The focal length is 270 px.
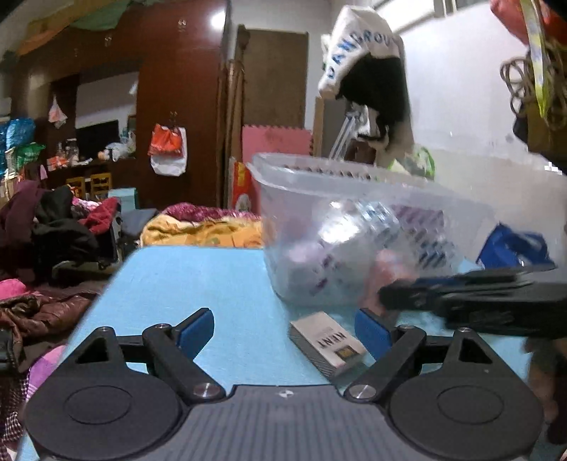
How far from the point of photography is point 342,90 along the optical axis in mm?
1070

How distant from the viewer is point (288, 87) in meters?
2.427

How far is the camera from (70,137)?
203.8 cm

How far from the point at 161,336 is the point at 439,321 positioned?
268 millimetres

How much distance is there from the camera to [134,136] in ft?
6.671

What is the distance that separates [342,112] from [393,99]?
118.0cm

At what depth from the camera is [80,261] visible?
2.156 feet

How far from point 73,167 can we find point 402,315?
297.1 cm

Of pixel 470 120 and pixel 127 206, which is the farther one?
pixel 127 206

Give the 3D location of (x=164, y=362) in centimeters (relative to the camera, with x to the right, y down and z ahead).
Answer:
(-3.8, 3.5, 7.3)

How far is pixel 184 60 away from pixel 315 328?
248.6 cm

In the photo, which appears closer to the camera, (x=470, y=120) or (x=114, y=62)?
(x=470, y=120)

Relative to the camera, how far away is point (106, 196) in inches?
82.03

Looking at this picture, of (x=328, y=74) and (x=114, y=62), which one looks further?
(x=114, y=62)

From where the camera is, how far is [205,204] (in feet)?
7.623

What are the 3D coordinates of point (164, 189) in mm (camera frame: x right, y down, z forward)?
(-1087, -571, 2203)

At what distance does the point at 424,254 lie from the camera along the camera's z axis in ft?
0.827

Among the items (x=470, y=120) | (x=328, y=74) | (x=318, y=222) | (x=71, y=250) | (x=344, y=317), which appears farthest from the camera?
(x=328, y=74)

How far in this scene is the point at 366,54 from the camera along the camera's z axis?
95.5cm

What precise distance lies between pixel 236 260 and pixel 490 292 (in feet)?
0.920

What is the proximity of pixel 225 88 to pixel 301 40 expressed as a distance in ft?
3.499

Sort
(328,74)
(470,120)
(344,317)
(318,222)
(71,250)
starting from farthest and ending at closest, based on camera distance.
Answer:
(328,74), (470,120), (71,250), (344,317), (318,222)

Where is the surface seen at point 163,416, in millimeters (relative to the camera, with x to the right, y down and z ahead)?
(-27, 38, 47)
